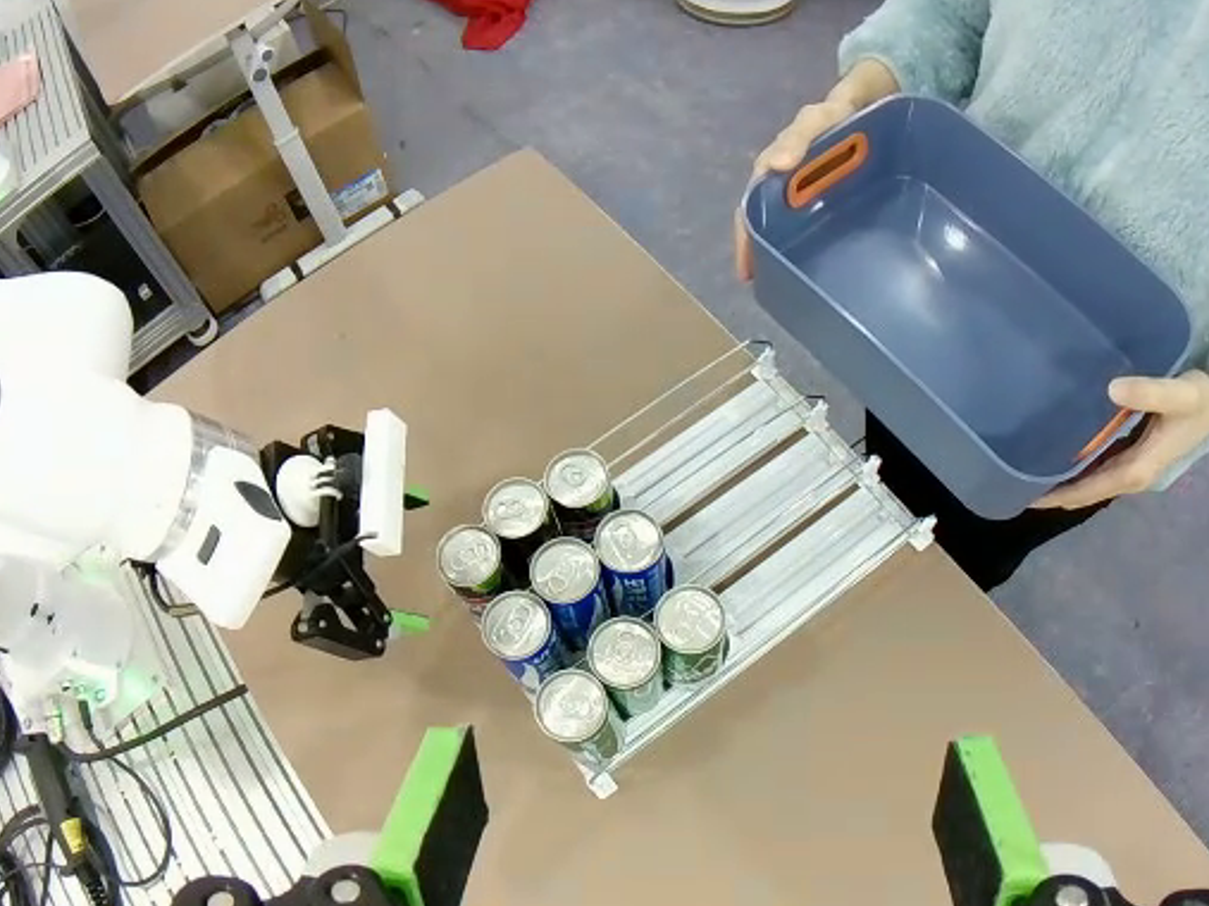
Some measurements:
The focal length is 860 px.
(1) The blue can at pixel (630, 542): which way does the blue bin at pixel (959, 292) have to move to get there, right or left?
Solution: left
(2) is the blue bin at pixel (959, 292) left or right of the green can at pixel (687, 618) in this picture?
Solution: right
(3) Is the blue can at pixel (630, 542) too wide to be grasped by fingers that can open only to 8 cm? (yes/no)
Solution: no
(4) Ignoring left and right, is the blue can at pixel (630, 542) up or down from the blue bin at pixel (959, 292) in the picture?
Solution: down
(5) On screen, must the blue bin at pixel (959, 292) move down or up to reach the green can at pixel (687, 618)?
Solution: down
